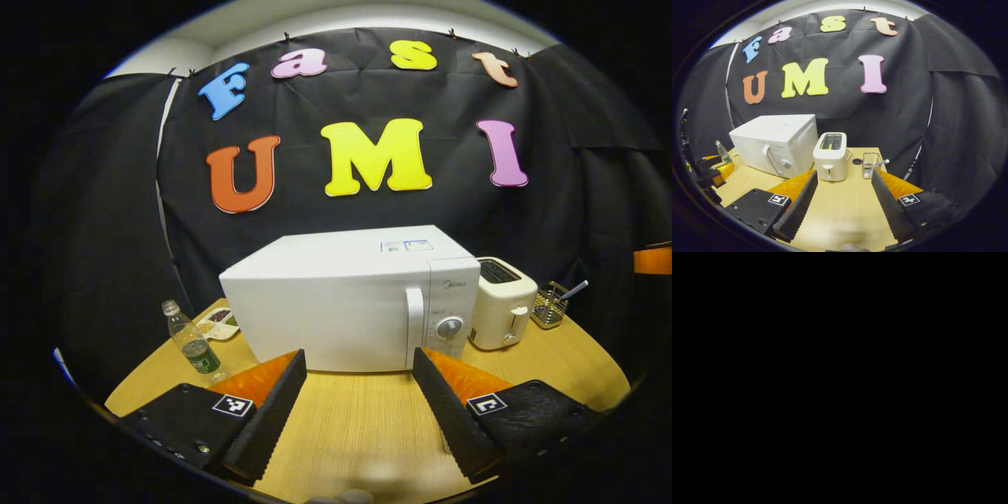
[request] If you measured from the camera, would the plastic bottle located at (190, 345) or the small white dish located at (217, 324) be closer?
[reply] The plastic bottle is closer.
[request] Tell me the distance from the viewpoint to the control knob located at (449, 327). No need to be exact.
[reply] I'd estimate 278 millimetres.
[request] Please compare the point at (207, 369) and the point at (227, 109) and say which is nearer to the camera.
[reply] The point at (207, 369) is closest.
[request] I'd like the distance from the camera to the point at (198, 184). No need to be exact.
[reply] Roughly 684 millimetres from the viewpoint.
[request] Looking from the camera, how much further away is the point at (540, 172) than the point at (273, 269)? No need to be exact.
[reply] The gap is 173 millimetres.
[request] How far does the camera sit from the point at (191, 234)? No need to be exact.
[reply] I'd say 727 millimetres.
